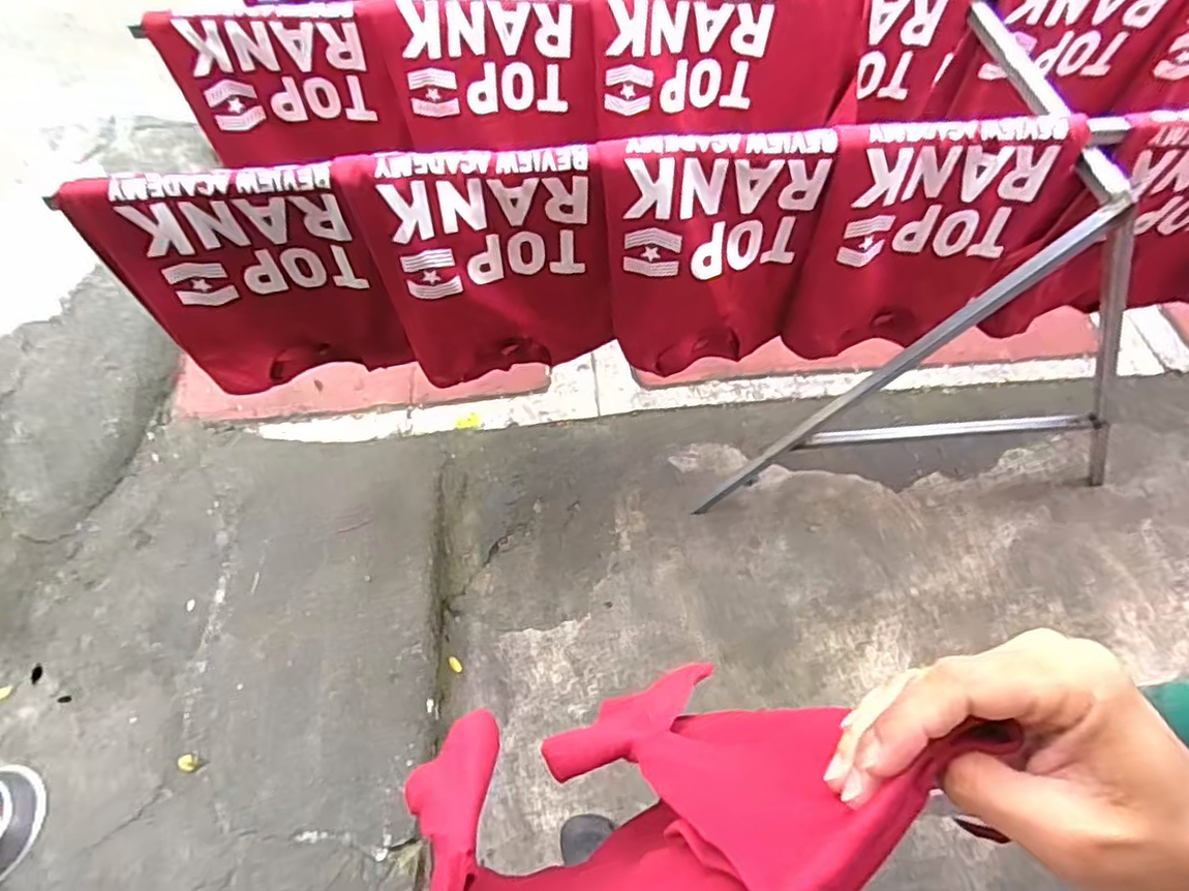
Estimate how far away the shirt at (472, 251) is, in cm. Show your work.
Edges: (331, 173), (599, 173)
Physical size ~ 33.6 cm
Size in pixels = 599 - 331 = 268 px
Focal length ~ 670 px
Distance from the camera = focal length * physical size / size in pixels = 670 * 33.6 / 268 = 84.0 cm
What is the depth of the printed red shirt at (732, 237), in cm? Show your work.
Edges: (666, 136), (666, 377)
Physical size ~ 30.3 cm
Size in pixels = 377 - 136 = 241 px
Distance from the camera = focal length * physical size / size in pixels = 670 * 30.3 / 241 = 84.2 cm
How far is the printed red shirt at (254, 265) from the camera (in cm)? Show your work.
Edges: (50, 198), (414, 358)
Physical size ~ 49.0 cm
Size in pixels = sqrt((414 - 50)**2 + (358 - 198)**2) = 398 px
Distance from the camera = focal length * physical size / size in pixels = 670 * 49.0 / 398 = 82.5 cm
